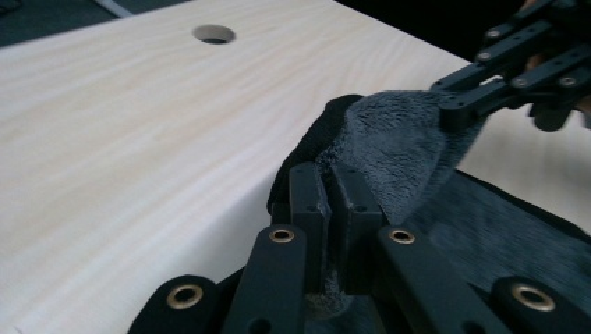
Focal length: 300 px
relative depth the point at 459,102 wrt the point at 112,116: -6cm.
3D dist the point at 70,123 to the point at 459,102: 28cm.
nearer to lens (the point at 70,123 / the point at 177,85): The point at 70,123.
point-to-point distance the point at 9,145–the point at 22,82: 8cm.
